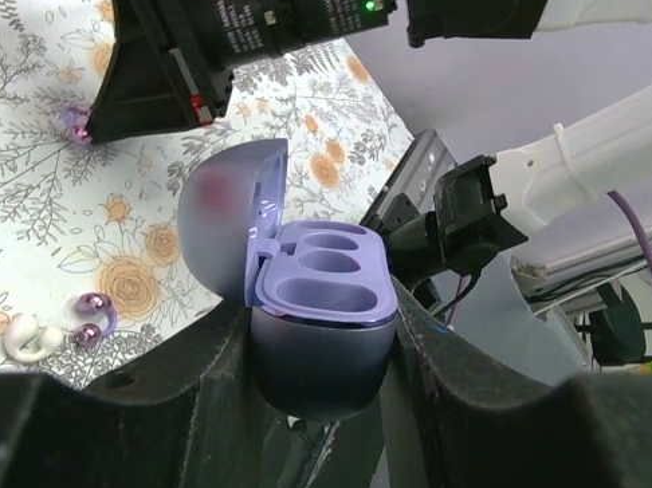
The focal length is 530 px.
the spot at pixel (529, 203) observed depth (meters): 0.44
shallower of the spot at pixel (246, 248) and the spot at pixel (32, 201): spot at pixel (246, 248)
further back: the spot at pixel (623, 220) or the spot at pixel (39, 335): spot at pixel (623, 220)
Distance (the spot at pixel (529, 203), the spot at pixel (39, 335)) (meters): 0.37
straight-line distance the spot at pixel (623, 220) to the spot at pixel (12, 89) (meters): 0.75
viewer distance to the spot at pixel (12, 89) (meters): 0.32
